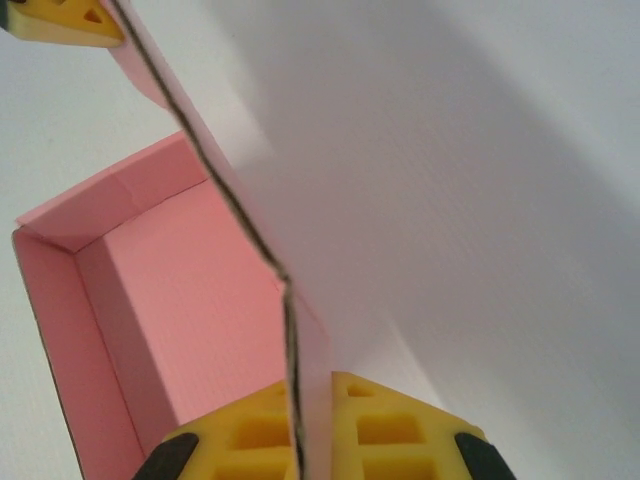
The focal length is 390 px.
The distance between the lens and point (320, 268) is 22.1 cm.
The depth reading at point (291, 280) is 21.8 cm.
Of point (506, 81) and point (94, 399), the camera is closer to point (94, 399).
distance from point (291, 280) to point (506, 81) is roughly 17.1 cm
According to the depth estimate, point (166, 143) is 21.0 cm from the camera.
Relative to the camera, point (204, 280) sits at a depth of 22.4 cm.
